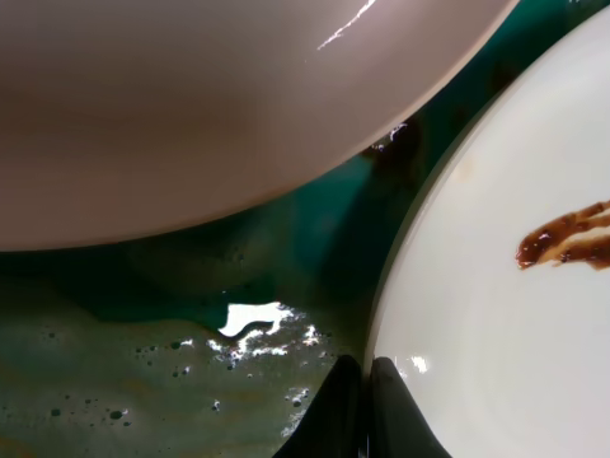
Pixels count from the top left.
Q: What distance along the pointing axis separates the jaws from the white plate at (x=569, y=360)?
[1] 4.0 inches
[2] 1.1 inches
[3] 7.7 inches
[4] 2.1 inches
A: 2
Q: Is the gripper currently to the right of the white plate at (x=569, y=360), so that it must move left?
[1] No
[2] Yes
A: 1
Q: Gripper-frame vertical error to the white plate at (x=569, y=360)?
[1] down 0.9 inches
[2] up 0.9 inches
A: 1
